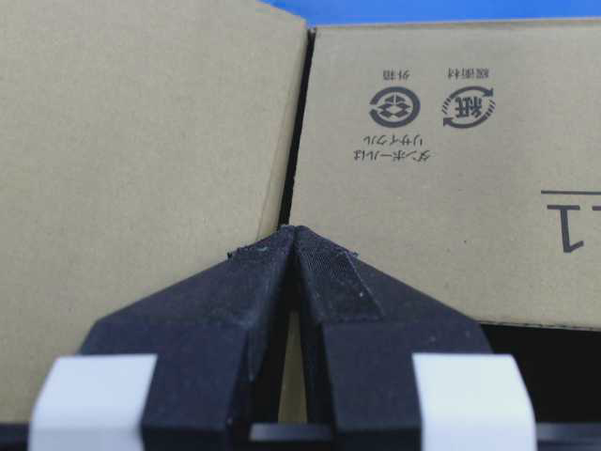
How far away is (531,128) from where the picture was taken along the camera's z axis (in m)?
0.152

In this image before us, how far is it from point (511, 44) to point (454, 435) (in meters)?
0.134

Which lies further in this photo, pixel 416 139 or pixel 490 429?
pixel 416 139

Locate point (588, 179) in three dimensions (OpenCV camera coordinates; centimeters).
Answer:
(7.2, -1.0, 14.3)

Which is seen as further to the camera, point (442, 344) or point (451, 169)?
point (451, 169)

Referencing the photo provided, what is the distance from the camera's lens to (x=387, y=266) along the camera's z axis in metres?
0.159

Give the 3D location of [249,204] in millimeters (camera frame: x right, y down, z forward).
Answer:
(-11, -4, 158)

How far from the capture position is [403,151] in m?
0.154

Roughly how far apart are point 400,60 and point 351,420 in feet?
0.420

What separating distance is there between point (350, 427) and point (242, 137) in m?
0.102

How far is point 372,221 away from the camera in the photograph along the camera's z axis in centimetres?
16.3

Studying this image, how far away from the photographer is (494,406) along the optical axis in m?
0.065

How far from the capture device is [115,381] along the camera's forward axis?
0.068 metres

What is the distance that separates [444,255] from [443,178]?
22 mm

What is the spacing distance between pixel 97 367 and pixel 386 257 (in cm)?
10.2

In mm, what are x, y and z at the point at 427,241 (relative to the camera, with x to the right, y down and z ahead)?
(37, 5, 160)

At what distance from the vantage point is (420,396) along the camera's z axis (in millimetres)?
67

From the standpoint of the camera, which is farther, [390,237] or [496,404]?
[390,237]

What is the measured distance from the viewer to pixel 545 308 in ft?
0.428

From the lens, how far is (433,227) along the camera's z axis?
155 millimetres

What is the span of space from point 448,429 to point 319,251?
0.065 m
